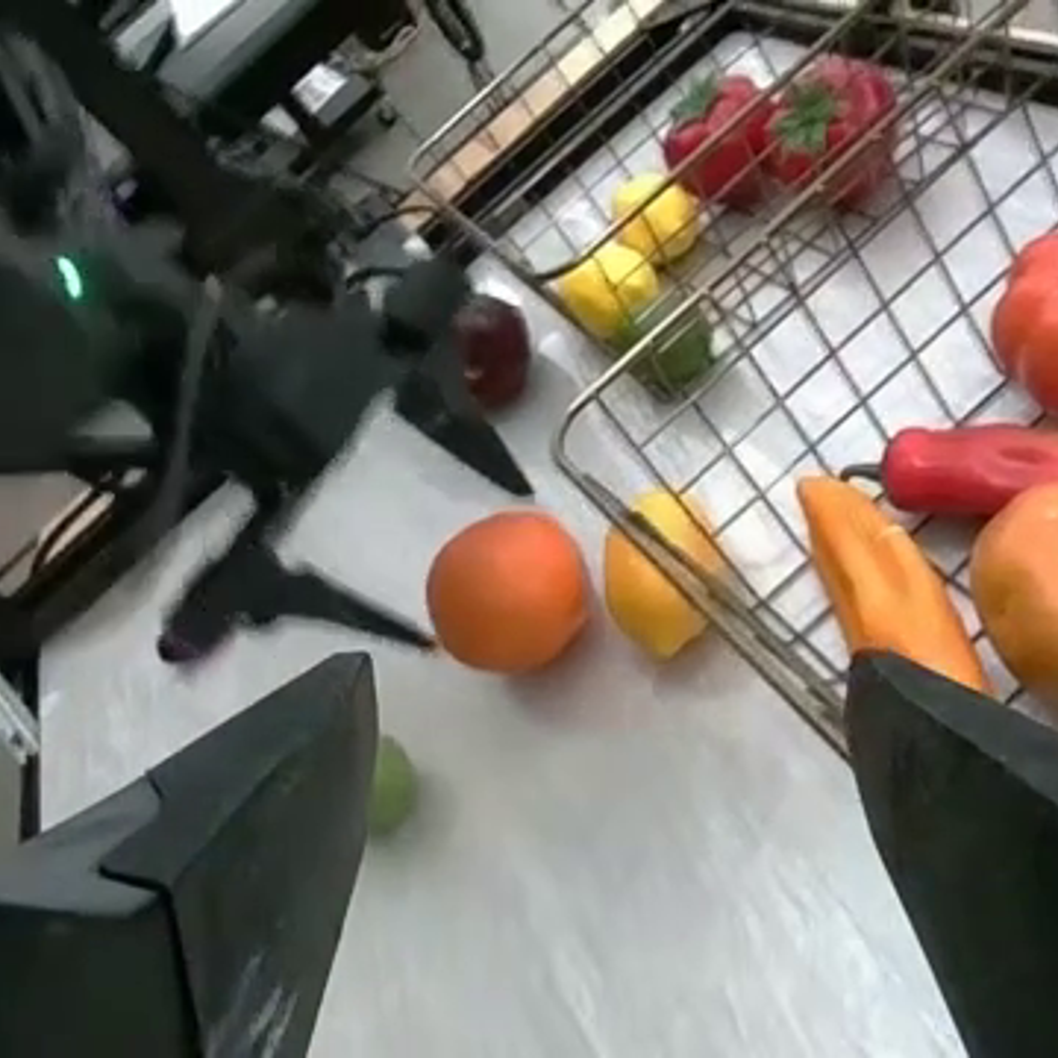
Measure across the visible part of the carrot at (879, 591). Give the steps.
True span ~ 3.7 cm
Edges: (837, 613), (929, 567)
Span in the image = sqrt((929 - 837)**2 + (613 - 567)**2) = 103 px
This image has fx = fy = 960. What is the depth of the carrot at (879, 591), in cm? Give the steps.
Depth = focal length * true span / span in the image = 960 * 3.7 / 103 = 34.5 cm
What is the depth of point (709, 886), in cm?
35.8
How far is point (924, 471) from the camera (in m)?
0.37
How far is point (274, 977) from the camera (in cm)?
7.6
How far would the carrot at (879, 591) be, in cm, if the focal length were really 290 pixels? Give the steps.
Depth = focal length * true span / span in the image = 290 * 3.7 / 103 = 10.4 cm
